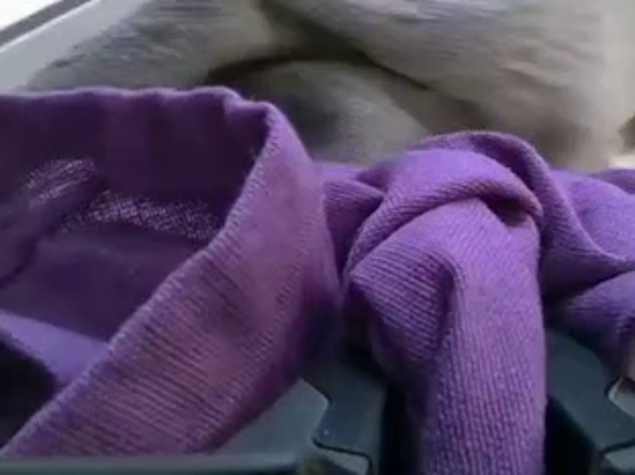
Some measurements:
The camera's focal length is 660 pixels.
**Question:** At what distance from the camera does the surface at column 378, row 345 appear, in cm? Reply in plain English.
**Answer:** The camera is 7.9 cm from the surface at column 378, row 345.

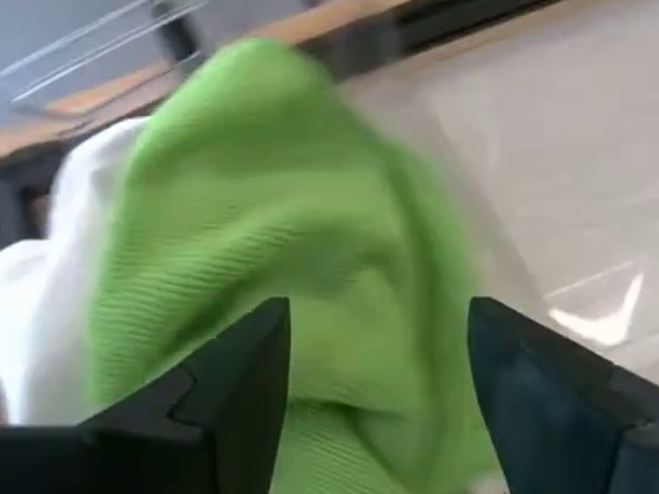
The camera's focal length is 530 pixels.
**Question:** At what distance from the camera does the surface at column 504, row 61 appear, in cm? Reply in plain English.
**Answer:** The camera is 27.2 cm from the surface at column 504, row 61.

